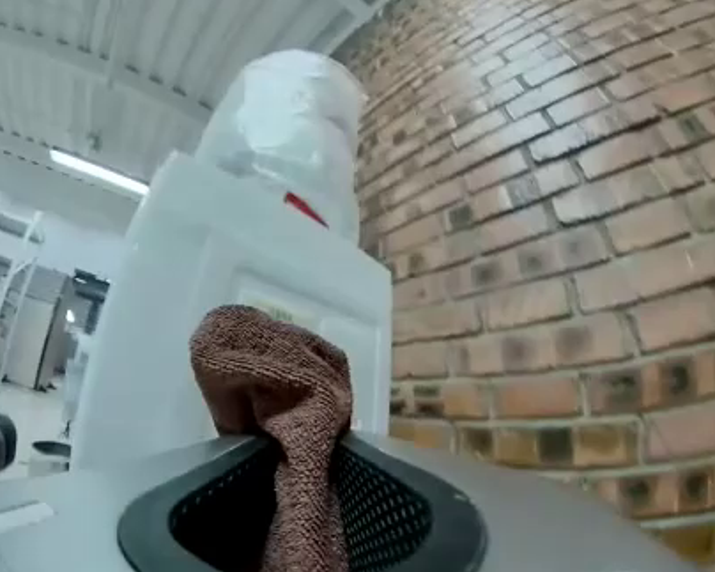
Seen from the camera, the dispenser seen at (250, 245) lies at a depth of 7.7 in.
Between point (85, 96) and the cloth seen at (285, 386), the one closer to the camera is the cloth seen at (285, 386).
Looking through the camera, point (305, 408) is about 3.6 in away.
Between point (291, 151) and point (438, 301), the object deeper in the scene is point (438, 301).
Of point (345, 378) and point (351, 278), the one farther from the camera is point (351, 278).
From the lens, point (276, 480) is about 3.3 in away.
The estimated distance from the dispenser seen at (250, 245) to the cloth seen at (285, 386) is 5.4 in.
